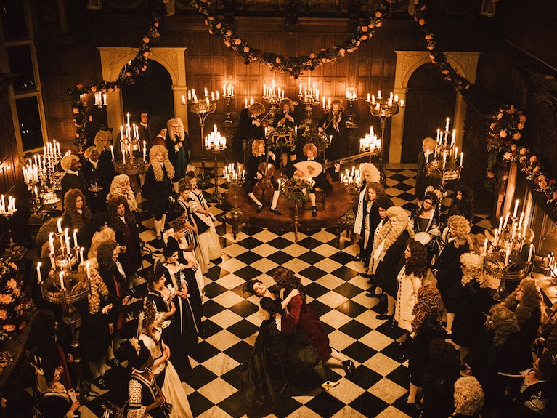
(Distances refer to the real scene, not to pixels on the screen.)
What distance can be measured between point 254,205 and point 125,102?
8712 mm

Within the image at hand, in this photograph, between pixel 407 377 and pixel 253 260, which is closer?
pixel 407 377

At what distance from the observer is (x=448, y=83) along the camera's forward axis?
14.9m

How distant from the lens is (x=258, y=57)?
45.4ft

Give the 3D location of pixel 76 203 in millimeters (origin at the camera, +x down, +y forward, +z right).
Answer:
(-90, 9804, -3131)

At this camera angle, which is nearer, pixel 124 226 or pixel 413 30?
pixel 124 226

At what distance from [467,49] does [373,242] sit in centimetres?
635

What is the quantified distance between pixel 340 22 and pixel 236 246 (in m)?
5.91

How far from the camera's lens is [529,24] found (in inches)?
446

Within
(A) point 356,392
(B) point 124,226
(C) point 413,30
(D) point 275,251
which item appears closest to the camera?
(A) point 356,392

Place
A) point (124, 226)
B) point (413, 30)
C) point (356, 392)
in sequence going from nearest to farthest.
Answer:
point (356, 392), point (124, 226), point (413, 30)

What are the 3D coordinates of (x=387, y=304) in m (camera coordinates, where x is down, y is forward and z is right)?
(1.52, 9.99, 1.74)

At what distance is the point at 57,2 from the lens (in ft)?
43.6

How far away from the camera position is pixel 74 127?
14.6 m

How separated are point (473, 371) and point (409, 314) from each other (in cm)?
128

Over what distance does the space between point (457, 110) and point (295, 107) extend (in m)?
3.88

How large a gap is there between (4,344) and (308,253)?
215 inches

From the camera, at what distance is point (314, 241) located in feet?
39.6

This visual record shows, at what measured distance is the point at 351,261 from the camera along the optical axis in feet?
37.5

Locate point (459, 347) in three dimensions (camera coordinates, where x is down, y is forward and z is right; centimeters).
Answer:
(201, 905, 262)

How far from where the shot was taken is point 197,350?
9.04 meters

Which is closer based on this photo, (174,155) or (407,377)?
(407,377)

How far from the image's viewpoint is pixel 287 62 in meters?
14.0
